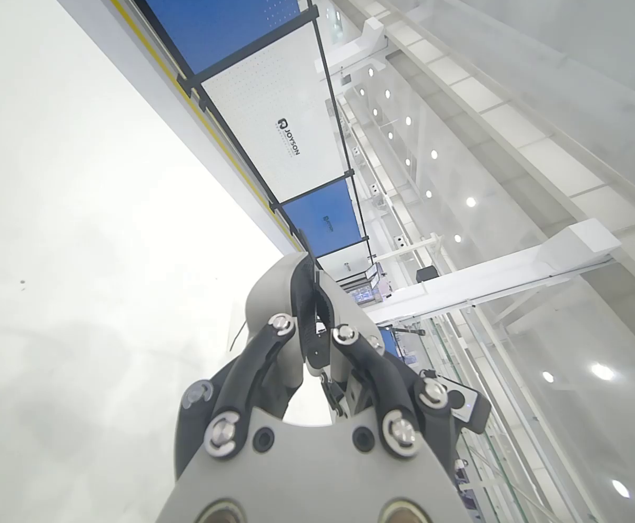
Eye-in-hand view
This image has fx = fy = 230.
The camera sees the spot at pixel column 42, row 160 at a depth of 0.17 meters.
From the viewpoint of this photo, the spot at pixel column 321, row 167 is 1.99 meters away.
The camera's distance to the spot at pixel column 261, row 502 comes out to 0.05 meters.
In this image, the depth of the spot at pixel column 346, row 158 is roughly 1.99 meters.
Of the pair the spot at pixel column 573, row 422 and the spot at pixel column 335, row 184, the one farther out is the spot at pixel column 573, row 422.
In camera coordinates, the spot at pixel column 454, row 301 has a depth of 3.28 meters.
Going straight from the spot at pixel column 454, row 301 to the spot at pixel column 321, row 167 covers 2.64 meters.
